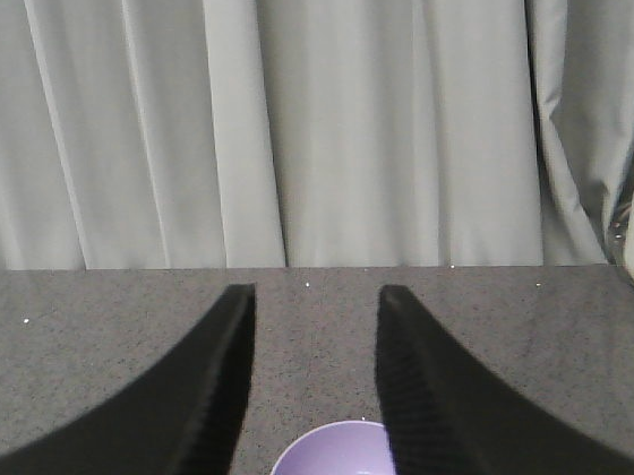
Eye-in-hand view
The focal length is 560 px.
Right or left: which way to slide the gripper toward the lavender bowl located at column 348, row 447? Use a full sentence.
The lavender bowl located at column 348, row 447 is positioned to the gripper's right.
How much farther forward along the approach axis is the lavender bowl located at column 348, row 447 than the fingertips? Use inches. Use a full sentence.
Counting only the direction the gripper points, the lavender bowl located at column 348, row 447 is ahead of the jaw tips by 10.6 inches.
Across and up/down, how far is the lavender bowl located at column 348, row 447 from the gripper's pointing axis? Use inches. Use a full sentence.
It's 1.1 inches right and 12.4 inches down in the gripper's frame.
